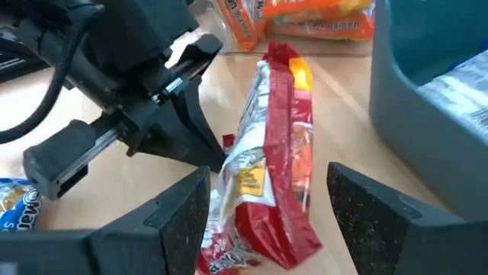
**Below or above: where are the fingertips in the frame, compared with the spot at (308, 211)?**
above

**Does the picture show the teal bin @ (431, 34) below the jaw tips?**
no

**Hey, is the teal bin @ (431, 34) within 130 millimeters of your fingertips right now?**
no

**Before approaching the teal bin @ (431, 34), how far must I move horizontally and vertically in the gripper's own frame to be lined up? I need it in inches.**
5.7 right / 2.5 up

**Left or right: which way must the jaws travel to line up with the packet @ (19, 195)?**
left

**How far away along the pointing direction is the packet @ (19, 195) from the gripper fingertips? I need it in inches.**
2.9

